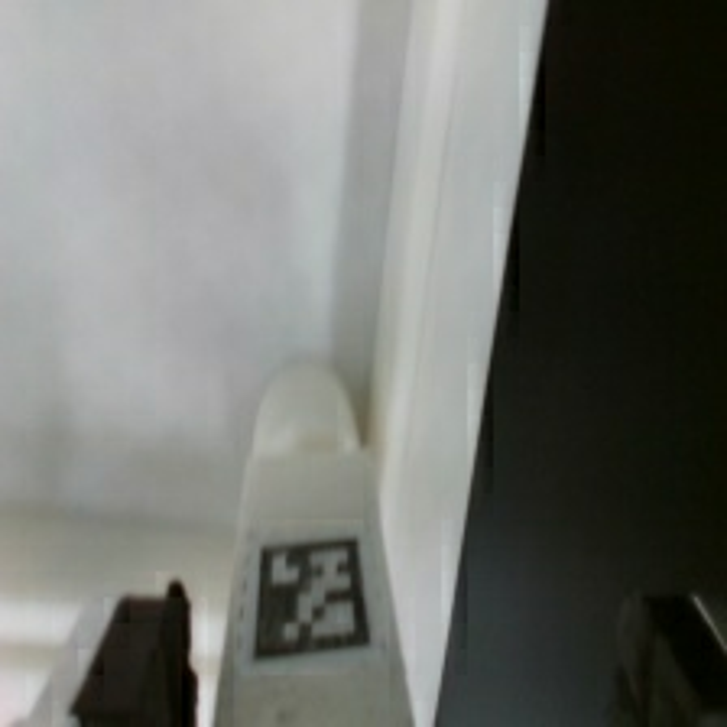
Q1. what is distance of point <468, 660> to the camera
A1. 7.7 inches

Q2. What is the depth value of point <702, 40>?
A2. 6.4 inches

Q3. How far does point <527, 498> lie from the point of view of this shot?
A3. 7.3 inches

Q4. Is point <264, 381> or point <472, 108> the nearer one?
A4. Point <472, 108>

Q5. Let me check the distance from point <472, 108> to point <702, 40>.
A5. 3.6 inches

